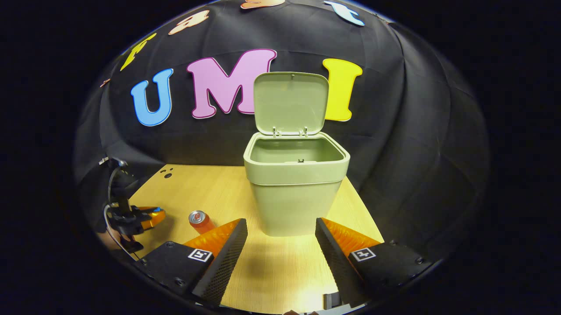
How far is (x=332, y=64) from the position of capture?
0.364 m

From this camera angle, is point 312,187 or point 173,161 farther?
point 173,161

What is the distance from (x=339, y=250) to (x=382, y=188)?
2.409 feet

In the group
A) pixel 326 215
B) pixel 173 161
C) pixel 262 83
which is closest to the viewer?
pixel 262 83

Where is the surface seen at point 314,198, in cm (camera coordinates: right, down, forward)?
(6.8, 8.4, 26.9)

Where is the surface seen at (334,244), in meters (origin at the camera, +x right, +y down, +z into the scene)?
(0.041, 0.071, 0.084)

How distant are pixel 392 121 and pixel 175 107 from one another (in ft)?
3.286

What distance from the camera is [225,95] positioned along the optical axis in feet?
1.454

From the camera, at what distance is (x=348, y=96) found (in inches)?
17.58

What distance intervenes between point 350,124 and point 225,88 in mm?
527

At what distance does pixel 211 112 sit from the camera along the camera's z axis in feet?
1.596

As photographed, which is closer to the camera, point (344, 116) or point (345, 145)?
point (344, 116)

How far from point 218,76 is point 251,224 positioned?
1.957 ft

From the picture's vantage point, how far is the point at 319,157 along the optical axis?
1.375 ft

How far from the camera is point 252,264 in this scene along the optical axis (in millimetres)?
264

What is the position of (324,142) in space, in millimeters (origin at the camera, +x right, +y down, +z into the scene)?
(120, -59, 368)

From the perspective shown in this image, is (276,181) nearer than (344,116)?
Yes

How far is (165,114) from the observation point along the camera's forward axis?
1.481 feet

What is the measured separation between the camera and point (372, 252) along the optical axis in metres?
0.057

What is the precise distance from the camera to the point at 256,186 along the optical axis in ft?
0.819

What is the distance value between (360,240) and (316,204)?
200 millimetres

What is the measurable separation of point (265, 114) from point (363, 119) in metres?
0.437

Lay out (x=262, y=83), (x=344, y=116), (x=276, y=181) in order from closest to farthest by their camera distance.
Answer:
(x=276, y=181) → (x=262, y=83) → (x=344, y=116)
